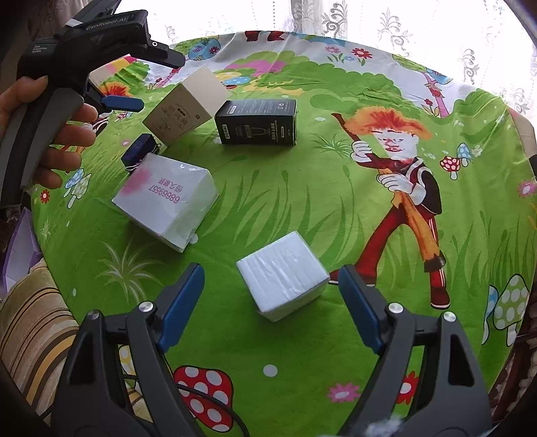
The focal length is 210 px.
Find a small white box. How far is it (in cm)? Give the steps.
Pixel: (284, 274)
Opposite edges: (250, 294), (317, 258)
Apparent size = √((317 - 250)² + (294 - 258)²) = 76 px
Physical size ≈ 3.9 cm
Depth = focal length × physical size / apparent size = 210 × 3.9 / 76 = 10.8 cm
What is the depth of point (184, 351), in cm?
11.7
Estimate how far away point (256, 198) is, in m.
0.183
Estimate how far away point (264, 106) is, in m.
0.194
